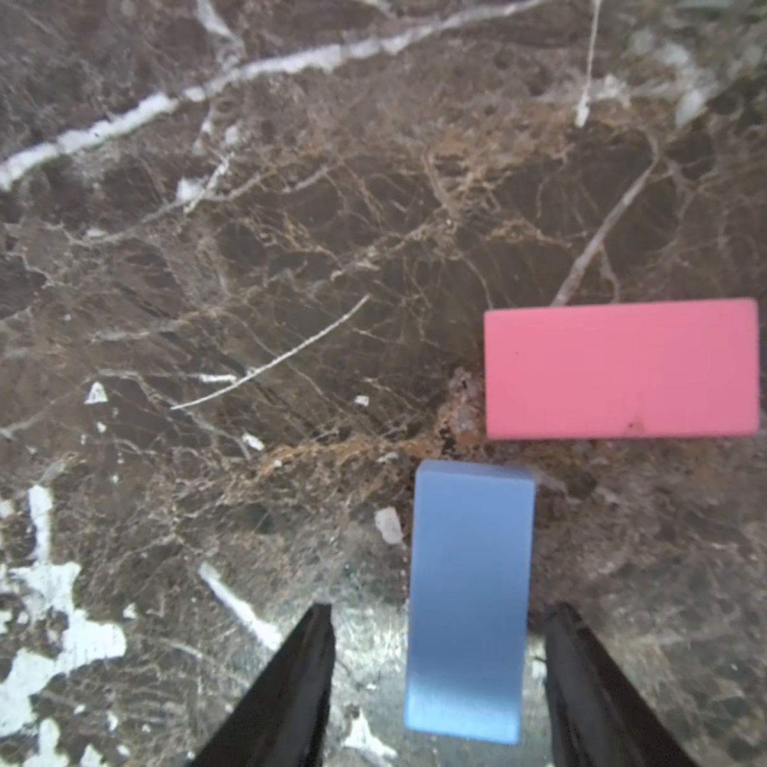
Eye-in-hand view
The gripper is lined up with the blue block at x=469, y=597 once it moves 0.3 inches right and 0.0 inches up.
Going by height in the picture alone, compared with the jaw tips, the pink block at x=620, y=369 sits higher.
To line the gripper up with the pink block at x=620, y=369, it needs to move 1.6 inches right.
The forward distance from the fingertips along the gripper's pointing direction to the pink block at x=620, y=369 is 1.1 inches.
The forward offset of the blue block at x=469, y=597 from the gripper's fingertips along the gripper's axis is 0.3 inches.
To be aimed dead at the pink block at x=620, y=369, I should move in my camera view up.
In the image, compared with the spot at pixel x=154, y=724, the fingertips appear higher.
